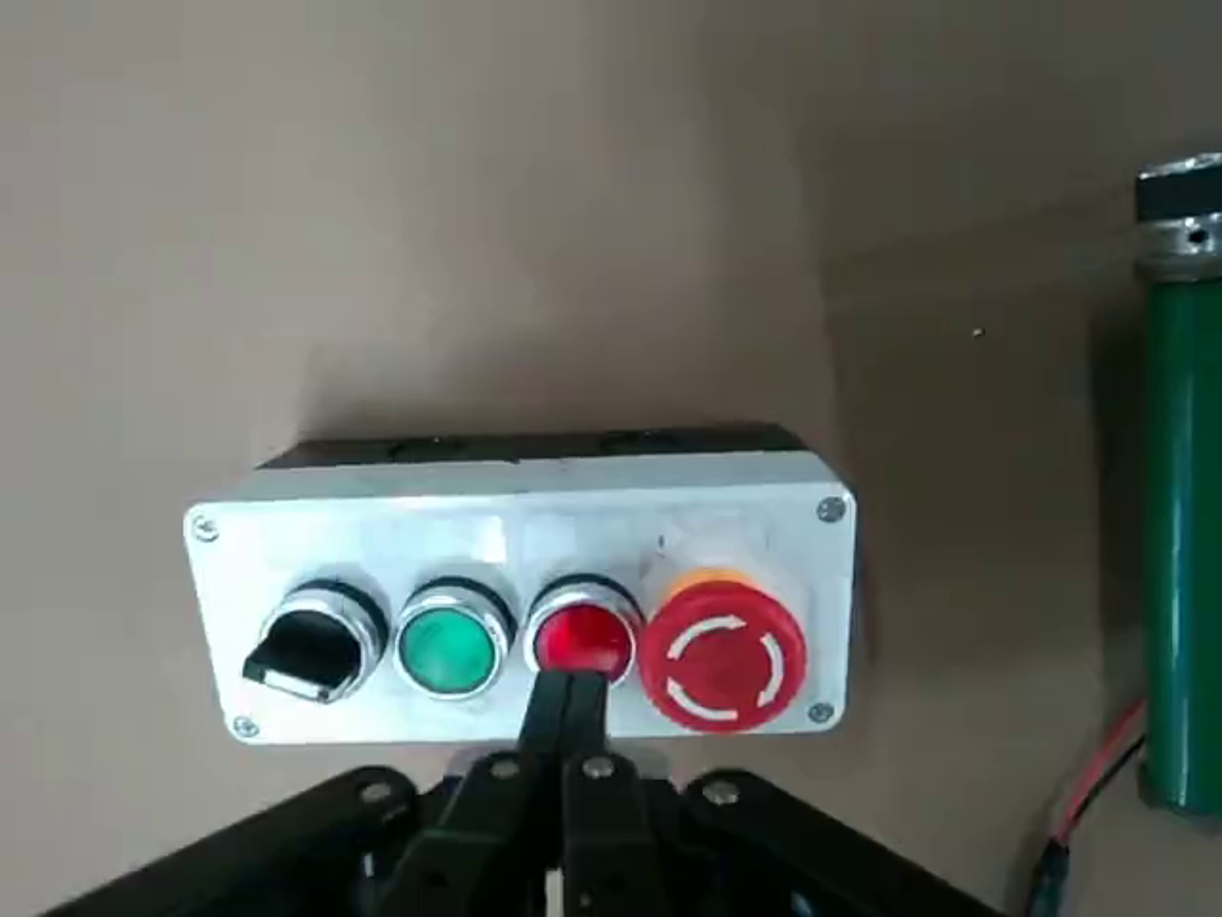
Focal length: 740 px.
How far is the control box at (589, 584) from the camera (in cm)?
19.0
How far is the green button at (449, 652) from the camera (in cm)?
18.7
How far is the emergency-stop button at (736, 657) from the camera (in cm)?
17.1
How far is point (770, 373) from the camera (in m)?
0.239
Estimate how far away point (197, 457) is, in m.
0.249
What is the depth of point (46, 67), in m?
0.217
